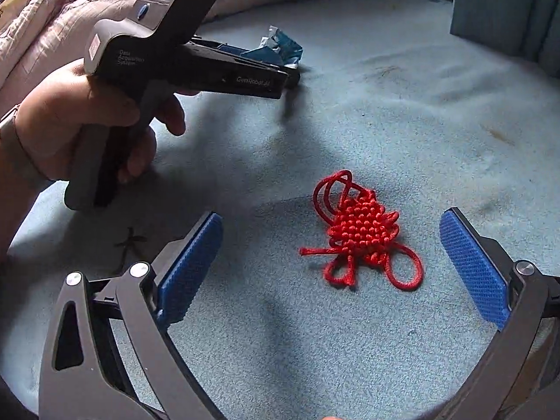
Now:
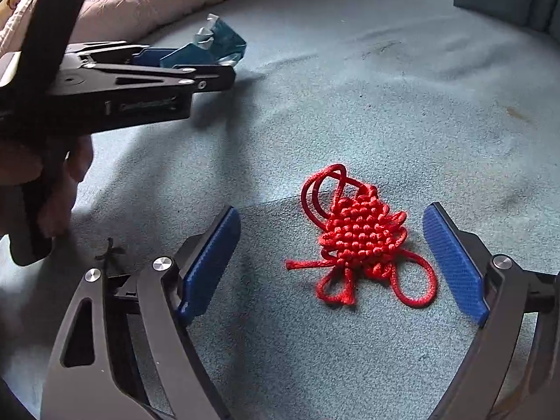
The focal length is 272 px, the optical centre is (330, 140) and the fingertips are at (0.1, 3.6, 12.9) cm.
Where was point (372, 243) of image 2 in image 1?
[370, 235]
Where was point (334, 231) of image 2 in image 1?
[340, 224]
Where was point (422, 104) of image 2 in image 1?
[416, 125]
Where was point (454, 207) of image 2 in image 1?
[439, 211]
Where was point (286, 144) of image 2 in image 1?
[297, 153]
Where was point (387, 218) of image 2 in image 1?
[383, 217]
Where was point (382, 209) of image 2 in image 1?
[379, 209]
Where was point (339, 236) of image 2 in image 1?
[344, 229]
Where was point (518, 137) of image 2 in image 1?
[499, 156]
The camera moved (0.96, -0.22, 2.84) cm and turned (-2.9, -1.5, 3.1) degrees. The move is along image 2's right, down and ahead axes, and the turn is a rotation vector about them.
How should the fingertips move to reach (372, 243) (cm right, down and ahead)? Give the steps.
Same point in image 1: (370, 235)
Lens distortion: small
With the camera's turn undone = (370, 235) rotated by (2.9, 1.5, -3.1) degrees = (381, 218)
Parallax in y = 218 - 243 = -25 px
Pixels from centre = 218 - 140 = 78 px
Depth = (focal length * move down - pixels from centre * move ahead) / parallax = (272 * (-0.22) - 78 * 2.84) / (-25) = (-59.84 - 221.52) / (-25) = -281.36 / (-25) = 11.3 cm
Right of the camera ~ 1.8 cm
Down from the camera ~ 4.5 cm
Offset = (right, down, depth) - fingertips = (1.8, 4.5, 11.3) - (0.1, 3.6, 12.9) = (1.7, 0.9, -1.6) cm
Would the fingertips close on that exact spot? yes
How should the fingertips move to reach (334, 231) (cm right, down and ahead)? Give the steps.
Same point in image 1: (340, 224)
Lens distortion: small
With the camera's turn undone = (340, 224) rotated by (2.9, 1.5, -3.1) degrees = (351, 208)
Parallax in y = 208 - 231 = -23 px
Pixels from centre = 208 - 140 = 68 px
Depth = (focal length * move down - pixels from centre * move ahead) / parallax = (272 * (-0.22) - 68 * 2.84) / (-23) = (-59.84 - 193.12) / (-23) = -252.96 / (-23) = 11.0 cm
Right of the camera = (x - centre x) * depth / focal length = (334 - 330) * 11.0 / 272 = 0.2 cm
Down from the camera = (y - centre y) * depth / focal length = (231 - 140) * 11.0 / 272 = 3.7 cm
Offset = (right, down, depth) - fingertips = (0.2, 3.7, 11.0) - (0.1, 3.6, 12.9) = (0.1, 0.1, -1.9) cm
Would the fingertips close on that exact spot? yes
